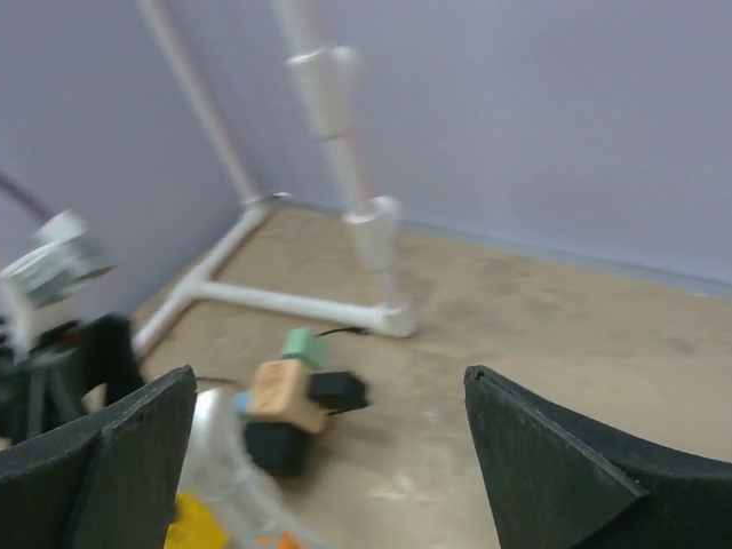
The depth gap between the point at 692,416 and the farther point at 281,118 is thirty-eight centimetres.
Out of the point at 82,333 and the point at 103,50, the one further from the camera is the point at 103,50.
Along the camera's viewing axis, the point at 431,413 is forty-nine centimetres out.
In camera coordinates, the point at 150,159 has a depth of seventy-eight centimetres.
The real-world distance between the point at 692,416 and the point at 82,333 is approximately forty-seven centimetres.
